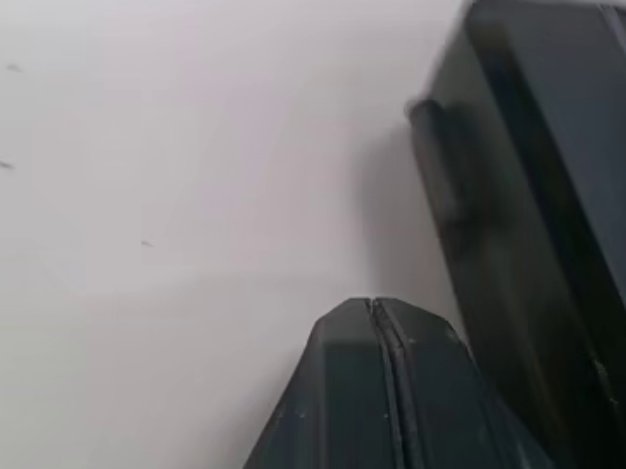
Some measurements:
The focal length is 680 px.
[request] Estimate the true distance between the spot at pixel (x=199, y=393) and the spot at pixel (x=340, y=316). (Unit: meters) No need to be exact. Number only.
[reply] 0.02
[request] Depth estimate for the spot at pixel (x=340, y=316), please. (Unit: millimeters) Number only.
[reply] 83
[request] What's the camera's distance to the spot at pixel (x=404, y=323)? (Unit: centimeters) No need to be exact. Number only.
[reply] 8
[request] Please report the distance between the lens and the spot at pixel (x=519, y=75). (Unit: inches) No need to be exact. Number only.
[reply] 4
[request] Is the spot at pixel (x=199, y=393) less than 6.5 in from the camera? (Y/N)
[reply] Y
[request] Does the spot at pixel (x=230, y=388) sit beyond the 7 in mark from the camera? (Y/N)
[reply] N
